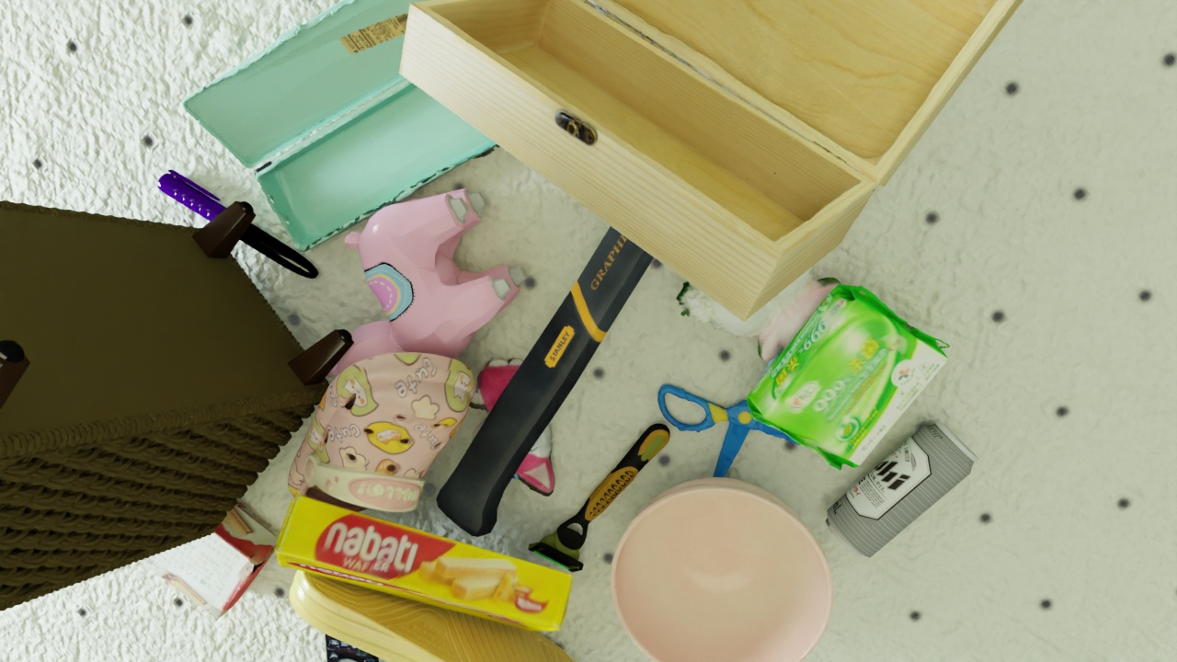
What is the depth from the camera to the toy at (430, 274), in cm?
59.3
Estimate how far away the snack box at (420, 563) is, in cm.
60.4
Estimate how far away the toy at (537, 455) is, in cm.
61.9
